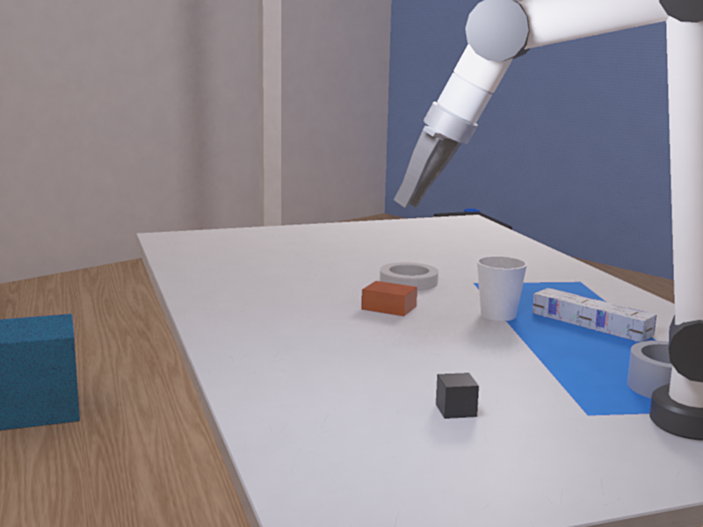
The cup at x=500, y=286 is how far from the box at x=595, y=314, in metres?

0.16 meters

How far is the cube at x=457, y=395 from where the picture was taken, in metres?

1.06 meters

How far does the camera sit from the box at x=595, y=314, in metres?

1.39 meters

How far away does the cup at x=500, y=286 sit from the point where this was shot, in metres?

1.41 meters

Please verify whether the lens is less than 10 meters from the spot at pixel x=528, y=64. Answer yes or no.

yes

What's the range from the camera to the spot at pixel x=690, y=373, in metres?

1.01 meters

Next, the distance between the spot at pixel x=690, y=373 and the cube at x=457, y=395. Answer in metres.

0.27 meters

